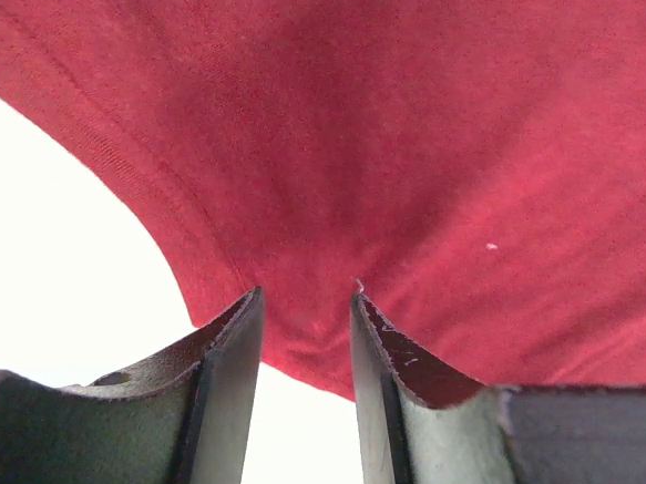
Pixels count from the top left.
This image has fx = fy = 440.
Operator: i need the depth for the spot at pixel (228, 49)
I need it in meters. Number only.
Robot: 0.125
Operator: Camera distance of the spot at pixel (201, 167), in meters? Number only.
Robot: 0.144
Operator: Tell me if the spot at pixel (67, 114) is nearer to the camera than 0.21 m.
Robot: Yes
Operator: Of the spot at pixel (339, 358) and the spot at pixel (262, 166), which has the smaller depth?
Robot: spot at pixel (262, 166)
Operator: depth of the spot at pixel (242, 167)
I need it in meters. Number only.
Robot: 0.146
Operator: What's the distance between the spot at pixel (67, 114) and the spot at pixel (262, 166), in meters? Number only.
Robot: 0.060
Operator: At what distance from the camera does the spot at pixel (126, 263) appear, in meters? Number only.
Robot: 0.165
